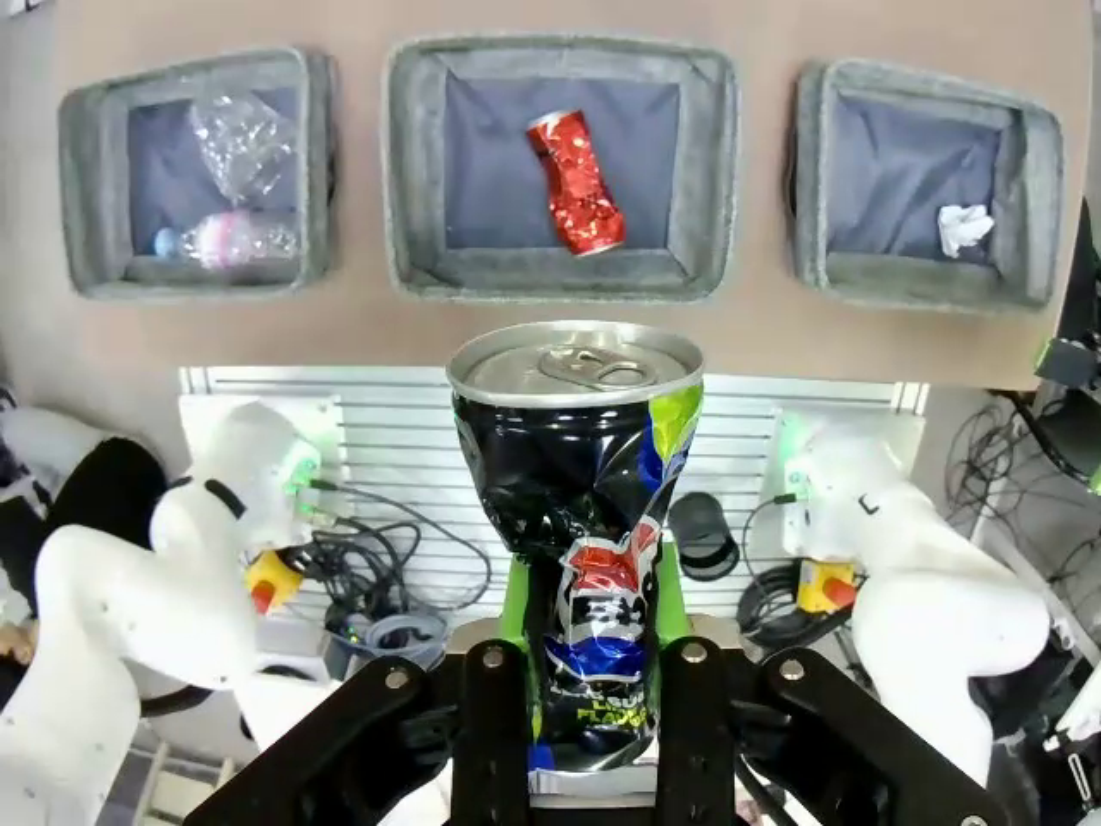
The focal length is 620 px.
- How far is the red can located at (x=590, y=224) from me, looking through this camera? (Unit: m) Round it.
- 0.51 m.
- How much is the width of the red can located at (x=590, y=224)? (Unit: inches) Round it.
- Somewhere near 2 in.
